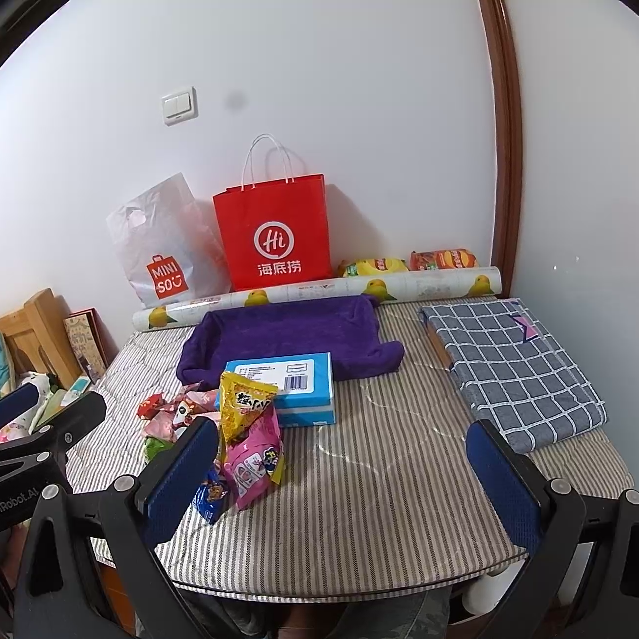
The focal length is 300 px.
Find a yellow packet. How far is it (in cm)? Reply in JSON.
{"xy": [245, 398], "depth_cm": 33.4}
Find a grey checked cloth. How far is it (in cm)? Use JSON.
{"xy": [518, 380], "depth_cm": 39.4}
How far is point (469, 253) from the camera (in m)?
0.708
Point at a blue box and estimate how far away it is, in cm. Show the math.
Position in the image: (302, 378)
Endpoints: (277, 356), (283, 426)
Span in the image = sqrt((283 - 277)^2 + (426 - 356)^2) = 70 px
Actual span ≈ 9.8 cm
Distance from the camera = focal length * actual span / span in the image = 300 * 9.8 / 70 = 42.0 cm
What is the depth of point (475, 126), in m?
0.575
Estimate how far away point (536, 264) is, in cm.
62.8
